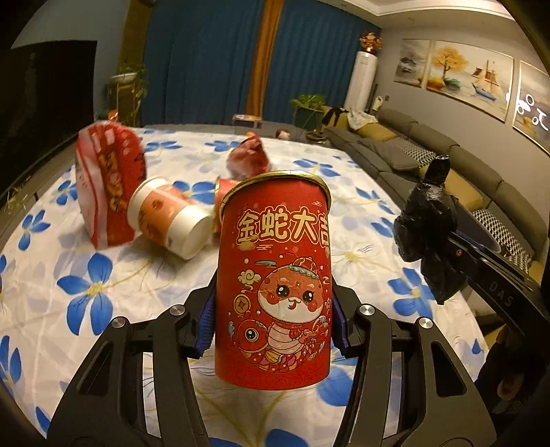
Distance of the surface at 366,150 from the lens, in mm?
about 1749 mm

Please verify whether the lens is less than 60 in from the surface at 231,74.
no

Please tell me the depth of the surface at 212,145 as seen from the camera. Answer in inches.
about 19.1 in

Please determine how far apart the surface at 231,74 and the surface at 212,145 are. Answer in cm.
about 278.6 cm

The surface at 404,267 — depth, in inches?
about 10.2 in

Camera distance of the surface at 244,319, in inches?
about 2.9 in

